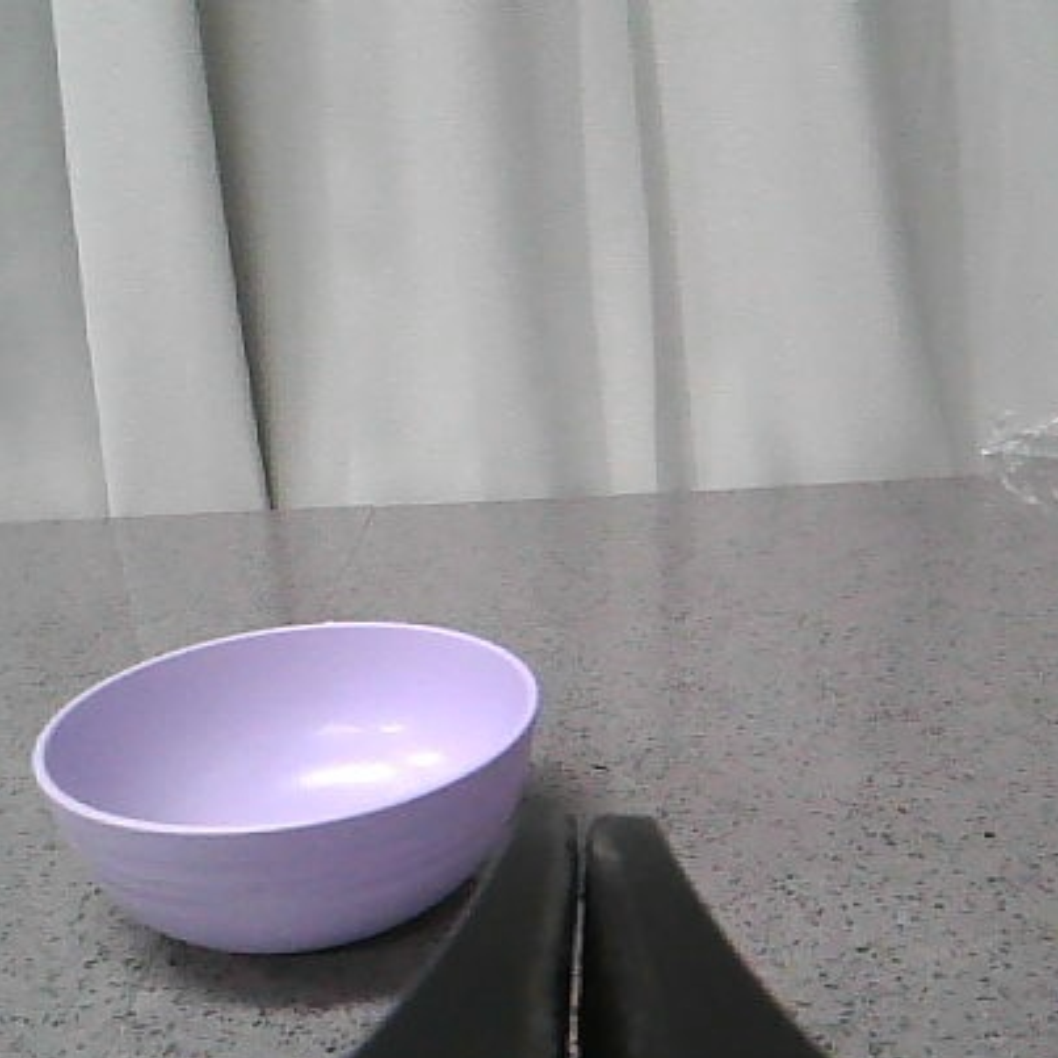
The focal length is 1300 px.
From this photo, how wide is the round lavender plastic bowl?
0.115 metres
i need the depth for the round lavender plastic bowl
0.405 metres
